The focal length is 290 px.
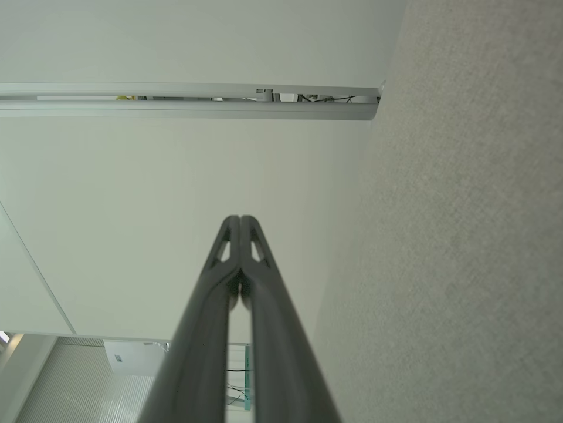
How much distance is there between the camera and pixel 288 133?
2.239 ft

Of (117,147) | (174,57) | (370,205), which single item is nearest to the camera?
(370,205)

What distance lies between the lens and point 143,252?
88.9 cm

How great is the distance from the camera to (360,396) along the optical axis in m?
0.363

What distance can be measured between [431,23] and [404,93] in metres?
0.058

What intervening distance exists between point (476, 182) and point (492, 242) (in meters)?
0.038

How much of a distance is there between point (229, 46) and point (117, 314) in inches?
42.25

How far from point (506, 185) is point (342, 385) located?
381 mm

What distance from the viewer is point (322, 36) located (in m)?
0.567

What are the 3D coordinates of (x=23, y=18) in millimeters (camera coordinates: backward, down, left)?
(-501, -398, 527)

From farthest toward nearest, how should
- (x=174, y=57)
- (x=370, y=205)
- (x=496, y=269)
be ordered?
1. (x=174, y=57)
2. (x=370, y=205)
3. (x=496, y=269)

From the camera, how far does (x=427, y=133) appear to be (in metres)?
0.241

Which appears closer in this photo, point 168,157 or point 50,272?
point 168,157

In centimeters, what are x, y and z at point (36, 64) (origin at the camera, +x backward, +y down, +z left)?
(-55.6, -32.8, 54.1)

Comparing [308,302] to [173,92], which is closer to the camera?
[173,92]

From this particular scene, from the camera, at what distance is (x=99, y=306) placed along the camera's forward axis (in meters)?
1.055

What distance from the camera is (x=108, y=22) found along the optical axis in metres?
0.524

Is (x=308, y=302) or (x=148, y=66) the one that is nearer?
(x=148, y=66)

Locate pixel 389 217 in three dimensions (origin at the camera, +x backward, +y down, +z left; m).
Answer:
(-0.302, 0.006, -0.106)

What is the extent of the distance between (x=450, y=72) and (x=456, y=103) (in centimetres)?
2.7

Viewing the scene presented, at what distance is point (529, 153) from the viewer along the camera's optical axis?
0.509 feet

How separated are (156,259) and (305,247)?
0.490m

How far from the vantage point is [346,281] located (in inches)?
17.16
